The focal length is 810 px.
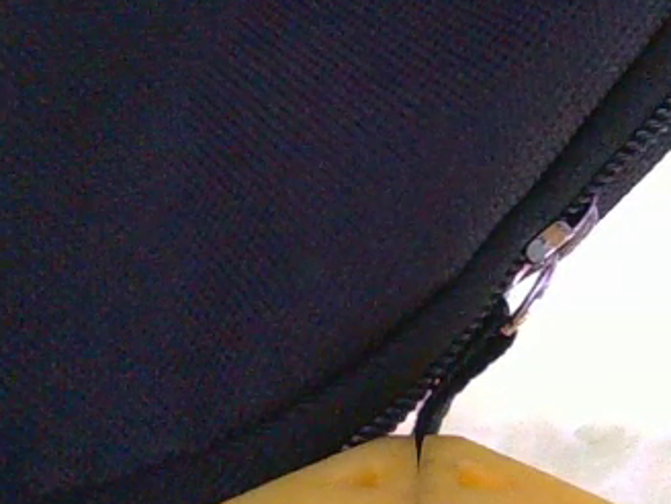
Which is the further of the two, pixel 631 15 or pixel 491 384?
pixel 491 384

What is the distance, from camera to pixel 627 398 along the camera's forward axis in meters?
0.182

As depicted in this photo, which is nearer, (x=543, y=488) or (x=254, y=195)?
(x=543, y=488)

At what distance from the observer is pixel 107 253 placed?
128 mm

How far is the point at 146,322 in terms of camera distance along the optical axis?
5.11 inches

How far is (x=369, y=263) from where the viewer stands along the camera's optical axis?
128 mm

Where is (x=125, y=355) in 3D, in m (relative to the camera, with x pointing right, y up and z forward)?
(-0.032, -0.016, 0.129)

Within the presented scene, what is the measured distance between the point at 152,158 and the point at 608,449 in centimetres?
12.5

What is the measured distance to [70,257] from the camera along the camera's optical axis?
0.417 ft

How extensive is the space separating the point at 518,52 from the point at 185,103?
0.054 metres

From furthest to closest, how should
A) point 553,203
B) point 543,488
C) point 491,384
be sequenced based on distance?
point 491,384 > point 553,203 > point 543,488

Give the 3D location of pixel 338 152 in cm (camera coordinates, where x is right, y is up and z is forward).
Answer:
(0.1, 1.6, 13.0)

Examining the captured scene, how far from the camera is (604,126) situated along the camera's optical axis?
0.114m

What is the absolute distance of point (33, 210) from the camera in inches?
4.93

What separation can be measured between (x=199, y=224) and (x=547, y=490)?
7.2 cm

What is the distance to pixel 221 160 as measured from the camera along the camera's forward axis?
0.423 ft

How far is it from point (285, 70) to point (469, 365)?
0.178ft

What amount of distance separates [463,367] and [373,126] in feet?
0.139

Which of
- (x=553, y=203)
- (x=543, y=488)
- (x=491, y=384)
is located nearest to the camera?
(x=543, y=488)

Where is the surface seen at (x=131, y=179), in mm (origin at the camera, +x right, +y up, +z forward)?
(-31, 11, 127)

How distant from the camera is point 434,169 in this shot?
0.422 ft

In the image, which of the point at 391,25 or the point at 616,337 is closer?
the point at 391,25
